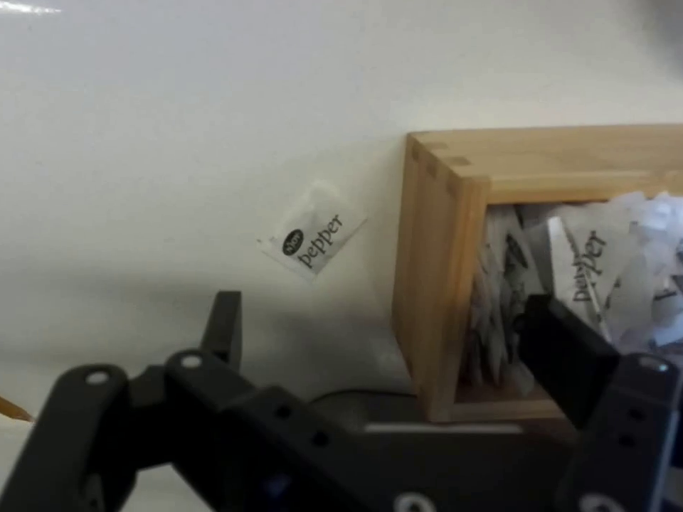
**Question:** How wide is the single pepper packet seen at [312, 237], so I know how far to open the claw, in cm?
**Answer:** 3.8 cm wide.

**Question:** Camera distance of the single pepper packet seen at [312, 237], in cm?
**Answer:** The depth is 21.6 cm.

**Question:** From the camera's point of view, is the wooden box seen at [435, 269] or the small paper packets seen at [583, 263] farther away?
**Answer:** The wooden box sits farther back.

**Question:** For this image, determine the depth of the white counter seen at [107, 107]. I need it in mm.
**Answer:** Close to 190 mm.

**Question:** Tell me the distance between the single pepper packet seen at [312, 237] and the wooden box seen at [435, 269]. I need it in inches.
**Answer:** I get 2.4 in.

